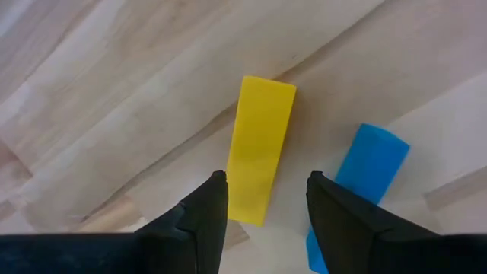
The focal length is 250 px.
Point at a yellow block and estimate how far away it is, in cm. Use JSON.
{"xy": [266, 99], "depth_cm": 11.1}
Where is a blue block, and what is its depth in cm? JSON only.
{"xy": [377, 152], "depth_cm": 10.4}
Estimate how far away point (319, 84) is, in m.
0.121
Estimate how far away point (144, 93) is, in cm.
13.6
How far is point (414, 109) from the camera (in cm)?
11.8
